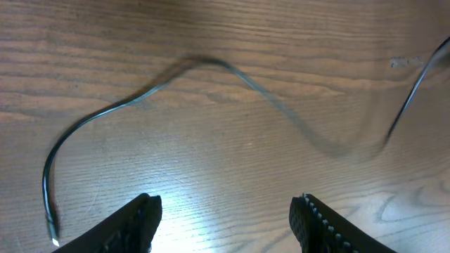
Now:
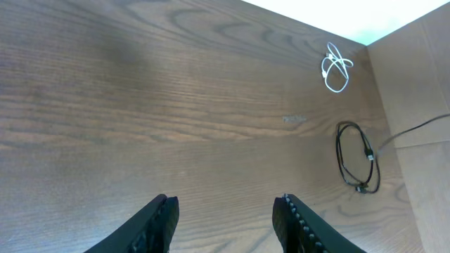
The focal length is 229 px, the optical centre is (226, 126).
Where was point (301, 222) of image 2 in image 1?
on the gripper
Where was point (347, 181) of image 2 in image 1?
out of view
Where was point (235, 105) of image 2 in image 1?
[325, 43]
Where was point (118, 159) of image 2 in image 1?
[167, 129]
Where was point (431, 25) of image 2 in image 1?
out of view
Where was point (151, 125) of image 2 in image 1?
[208, 79]
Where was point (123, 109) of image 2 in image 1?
[169, 56]
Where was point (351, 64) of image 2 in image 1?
out of view
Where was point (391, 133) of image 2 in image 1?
out of view
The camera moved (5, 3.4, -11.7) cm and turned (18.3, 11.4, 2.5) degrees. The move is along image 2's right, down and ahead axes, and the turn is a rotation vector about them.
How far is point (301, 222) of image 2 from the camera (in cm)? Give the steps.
Match in image 1: it moves with the camera, so can't triangulate
Depth ~ 6.9 cm
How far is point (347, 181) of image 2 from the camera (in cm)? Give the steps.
Match in image 1: out of view, so can't triangulate
Depth ~ 61.8 cm
